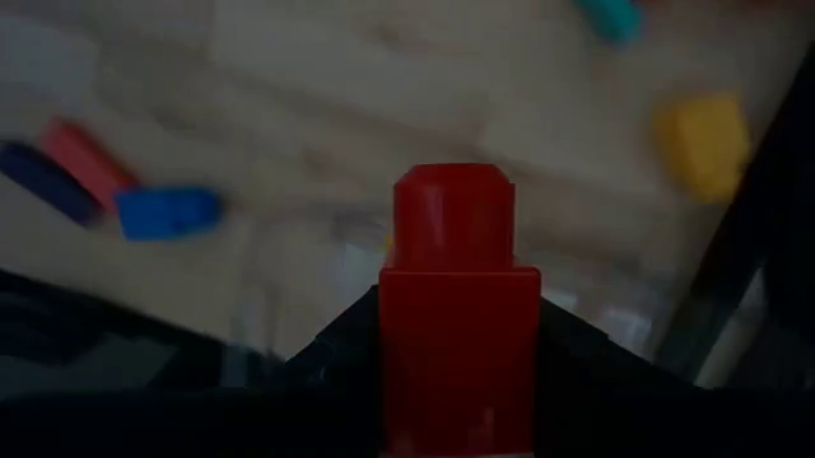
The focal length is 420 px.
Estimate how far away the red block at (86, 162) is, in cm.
28.7
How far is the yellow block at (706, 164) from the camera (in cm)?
24.6
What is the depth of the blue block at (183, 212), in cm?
26.8
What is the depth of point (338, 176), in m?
0.29
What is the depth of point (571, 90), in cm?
25.6
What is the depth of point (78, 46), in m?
0.28
